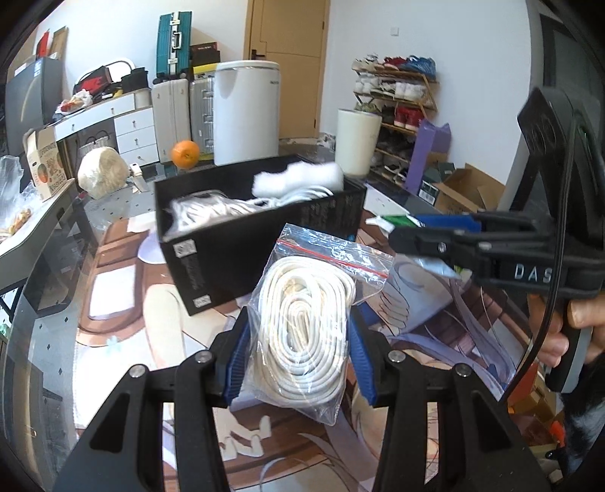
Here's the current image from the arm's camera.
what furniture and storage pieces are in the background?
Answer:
shoe rack, suitcases, white desk with drawers
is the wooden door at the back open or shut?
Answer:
It's shut.
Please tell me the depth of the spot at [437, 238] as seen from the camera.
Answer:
11.9 cm.
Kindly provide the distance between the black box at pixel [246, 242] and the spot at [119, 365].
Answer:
14.2 cm.
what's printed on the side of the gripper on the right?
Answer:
DAS in white letters
